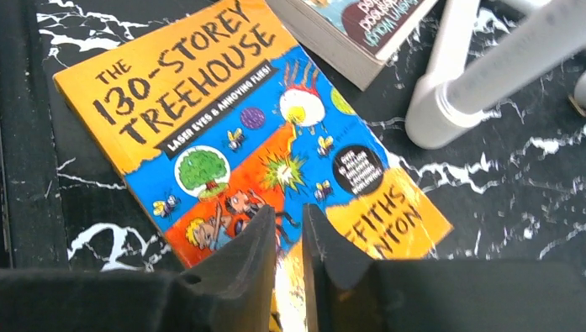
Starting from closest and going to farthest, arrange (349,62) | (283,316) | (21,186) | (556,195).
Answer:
1. (283,316)
2. (21,186)
3. (349,62)
4. (556,195)

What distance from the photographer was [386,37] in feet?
0.835

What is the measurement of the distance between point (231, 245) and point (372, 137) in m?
0.142

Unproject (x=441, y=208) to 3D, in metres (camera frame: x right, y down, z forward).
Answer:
(0.101, 0.028, 0.246)

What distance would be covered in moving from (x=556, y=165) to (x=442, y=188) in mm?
113

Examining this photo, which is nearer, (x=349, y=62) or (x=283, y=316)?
(x=283, y=316)

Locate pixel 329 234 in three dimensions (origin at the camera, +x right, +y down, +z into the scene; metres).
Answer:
(0.011, 0.021, 0.110)

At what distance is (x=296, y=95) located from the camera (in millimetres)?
220

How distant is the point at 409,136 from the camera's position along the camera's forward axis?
24.9 cm

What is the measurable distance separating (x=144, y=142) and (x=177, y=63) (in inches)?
2.05

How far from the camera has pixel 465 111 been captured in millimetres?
209

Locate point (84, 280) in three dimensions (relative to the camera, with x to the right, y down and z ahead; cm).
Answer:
(-2.2, 1.2, 3.8)

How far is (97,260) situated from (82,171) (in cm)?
4.9

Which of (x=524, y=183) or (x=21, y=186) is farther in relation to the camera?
(x=524, y=183)

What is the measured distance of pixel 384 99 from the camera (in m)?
0.268

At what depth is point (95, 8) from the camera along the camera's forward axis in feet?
0.770

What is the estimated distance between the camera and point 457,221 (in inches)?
9.66

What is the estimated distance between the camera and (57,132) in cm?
20.1

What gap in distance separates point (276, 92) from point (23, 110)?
14.7cm

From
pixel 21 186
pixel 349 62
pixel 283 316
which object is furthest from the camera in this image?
pixel 349 62

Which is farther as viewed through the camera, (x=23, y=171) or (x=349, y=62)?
(x=349, y=62)

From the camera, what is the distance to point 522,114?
29.8 cm

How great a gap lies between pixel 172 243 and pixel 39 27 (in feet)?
0.536
